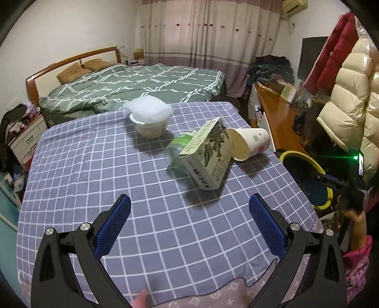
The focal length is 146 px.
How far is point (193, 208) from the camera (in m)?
0.210
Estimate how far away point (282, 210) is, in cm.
20.7
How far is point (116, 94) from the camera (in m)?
1.001
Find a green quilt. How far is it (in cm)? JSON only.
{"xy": [142, 82], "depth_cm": 122.5}
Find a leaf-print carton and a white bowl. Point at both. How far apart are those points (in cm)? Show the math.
Leaf-print carton: pixel (208, 156), depth ≈ 21.5 cm
White bowl: pixel (152, 125), depth ≈ 28.6 cm
Offset in the image plane ≈ 12.1 cm
Depth offset = 28.6 − 21.5 = 7.1 cm
Distance = √(offset in the image plane² + depth offset²) = √(12.1² + 7.1²) = 14.0 cm
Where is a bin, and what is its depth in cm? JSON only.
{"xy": [305, 180], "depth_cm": 41.7}
